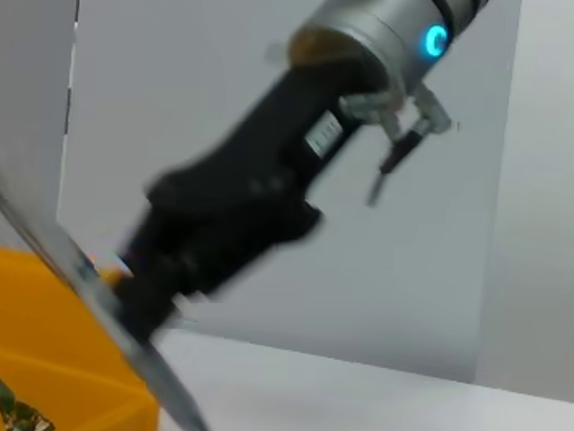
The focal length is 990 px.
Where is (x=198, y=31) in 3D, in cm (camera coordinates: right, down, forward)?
(-8.0, -16.7, 88.4)

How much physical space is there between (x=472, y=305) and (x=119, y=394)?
1.314 ft

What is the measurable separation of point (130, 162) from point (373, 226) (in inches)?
9.12

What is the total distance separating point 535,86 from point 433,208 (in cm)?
170.7

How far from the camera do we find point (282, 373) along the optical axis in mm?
818

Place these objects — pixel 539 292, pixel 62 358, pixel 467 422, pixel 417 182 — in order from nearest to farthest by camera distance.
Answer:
pixel 62 358, pixel 467 422, pixel 417 182, pixel 539 292

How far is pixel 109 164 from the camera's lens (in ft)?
2.998

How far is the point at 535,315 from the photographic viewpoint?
2.525m

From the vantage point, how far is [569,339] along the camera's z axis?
8.233ft

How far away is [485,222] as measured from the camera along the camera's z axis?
85.7 centimetres

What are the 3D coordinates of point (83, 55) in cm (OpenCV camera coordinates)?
(-18.9, -14.9, 90.4)

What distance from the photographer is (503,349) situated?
2558 millimetres

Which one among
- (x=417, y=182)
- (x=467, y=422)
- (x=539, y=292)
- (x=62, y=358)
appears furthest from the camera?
(x=539, y=292)

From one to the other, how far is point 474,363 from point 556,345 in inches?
68.47

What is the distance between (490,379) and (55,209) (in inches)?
72.97

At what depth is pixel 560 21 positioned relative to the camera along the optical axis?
2.437m

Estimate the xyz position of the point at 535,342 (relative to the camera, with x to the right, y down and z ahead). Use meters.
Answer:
(0.617, 0.315, 2.532)

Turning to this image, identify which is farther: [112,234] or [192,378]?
[112,234]

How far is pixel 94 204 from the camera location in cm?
92.1

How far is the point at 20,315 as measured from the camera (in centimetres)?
58.2

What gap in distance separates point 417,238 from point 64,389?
0.393 m

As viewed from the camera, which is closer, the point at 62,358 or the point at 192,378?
the point at 62,358
